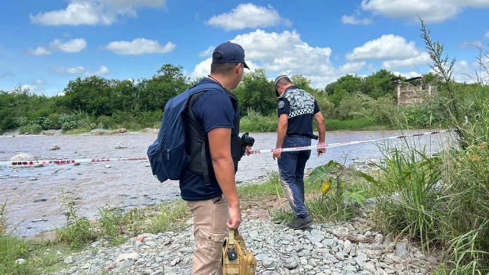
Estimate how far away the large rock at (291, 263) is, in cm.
347.7
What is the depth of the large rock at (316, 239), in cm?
392.8
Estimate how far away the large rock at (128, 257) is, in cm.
406.6
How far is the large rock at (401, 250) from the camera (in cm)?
349.2
